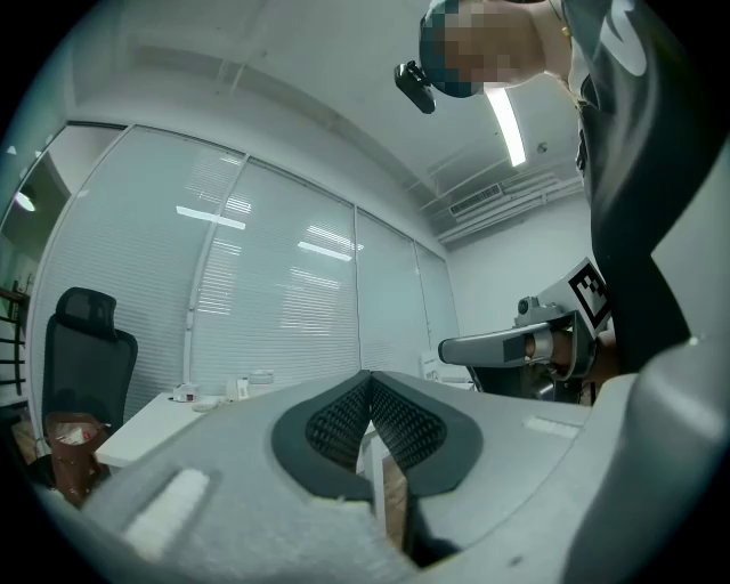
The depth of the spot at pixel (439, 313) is 238.7 centimeters.
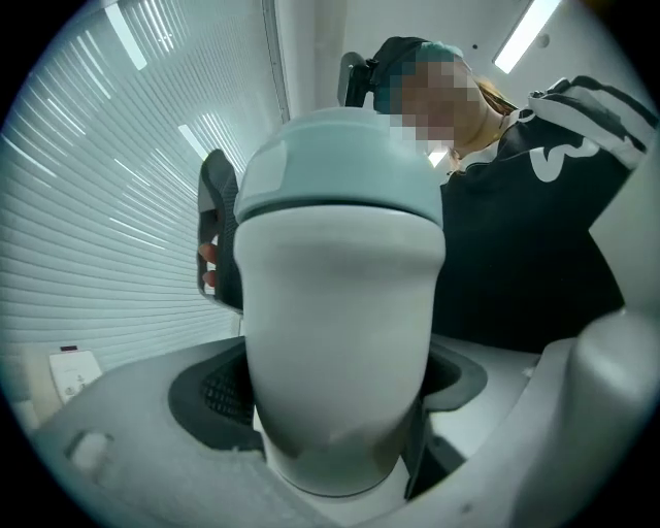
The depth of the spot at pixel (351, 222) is 5.5 centimeters.
